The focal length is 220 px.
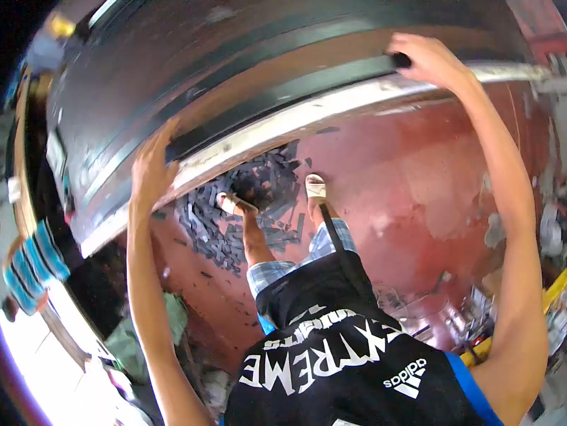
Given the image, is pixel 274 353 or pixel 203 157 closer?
pixel 274 353

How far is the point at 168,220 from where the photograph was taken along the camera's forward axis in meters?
1.325

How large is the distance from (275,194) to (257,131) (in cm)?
86.2

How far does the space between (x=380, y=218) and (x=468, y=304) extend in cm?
127.9

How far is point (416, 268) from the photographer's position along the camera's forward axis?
4.234 ft

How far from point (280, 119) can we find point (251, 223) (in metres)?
0.780

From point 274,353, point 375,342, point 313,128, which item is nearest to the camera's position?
point 375,342

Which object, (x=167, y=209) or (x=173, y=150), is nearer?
(x=173, y=150)

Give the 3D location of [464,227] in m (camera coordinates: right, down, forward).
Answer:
(1.278, 0.108, 1.155)

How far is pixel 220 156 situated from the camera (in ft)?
1.284

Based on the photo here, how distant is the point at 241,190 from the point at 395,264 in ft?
3.609

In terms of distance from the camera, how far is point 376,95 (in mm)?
319

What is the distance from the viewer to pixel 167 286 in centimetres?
148.3

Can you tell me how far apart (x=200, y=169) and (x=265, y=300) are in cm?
38.1

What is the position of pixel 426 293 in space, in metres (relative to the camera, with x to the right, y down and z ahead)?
(1.085, 0.637, 1.347)

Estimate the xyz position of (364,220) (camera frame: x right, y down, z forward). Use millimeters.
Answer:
(481, 43, 1247)

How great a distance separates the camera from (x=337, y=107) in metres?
0.337

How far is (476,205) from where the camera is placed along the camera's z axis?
1.103 m

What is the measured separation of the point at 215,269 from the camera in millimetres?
1426

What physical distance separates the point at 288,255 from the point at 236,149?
983mm

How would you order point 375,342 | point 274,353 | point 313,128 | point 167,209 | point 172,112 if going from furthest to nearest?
point 167,209 > point 313,128 > point 172,112 > point 274,353 > point 375,342

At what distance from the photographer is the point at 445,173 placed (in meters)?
1.078
